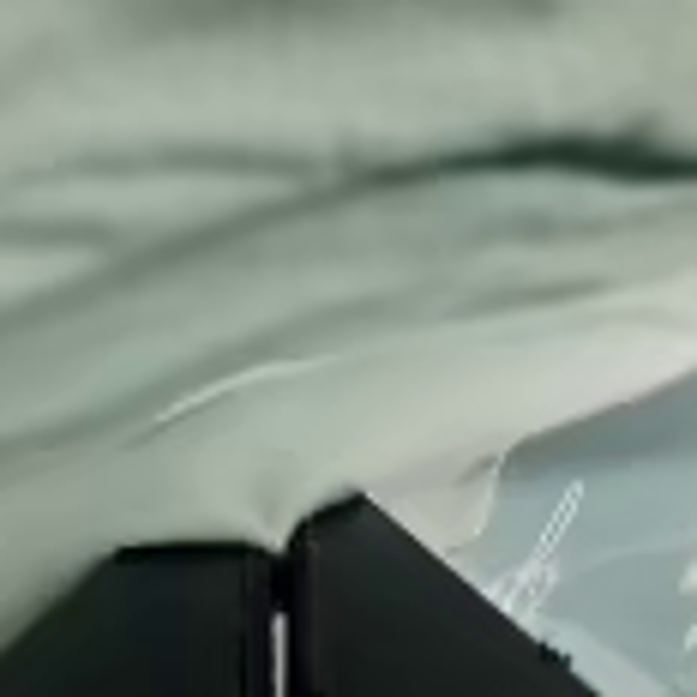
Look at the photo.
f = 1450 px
Does the surface at x=51, y=111 appear deeper in the image than the surface at x=681, y=483? Format: JSON
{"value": false}

Am I right that the surface at x=675, y=459 is closer to the camera than the surface at x=39, y=117, or not? Format: JSON
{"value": false}

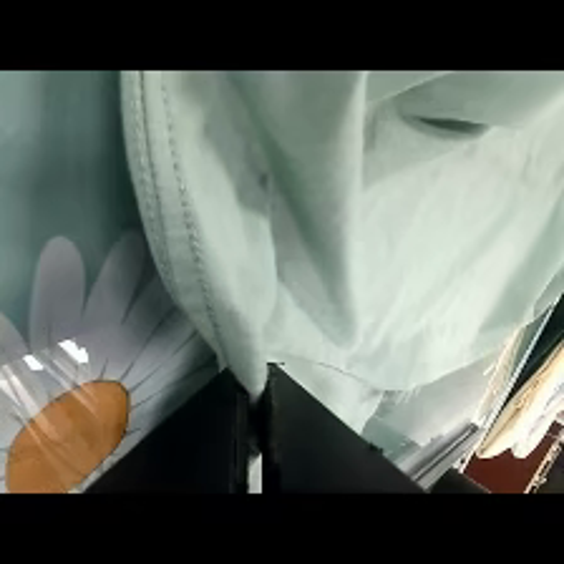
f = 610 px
Does the surface at x=112, y=235 appear deeper in the image than the surface at x=31, y=172? Format: JSON
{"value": true}

Am I right that the surface at x=33, y=86 is closer to the camera than the surface at x=26, y=426, or not? Format: JSON
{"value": true}

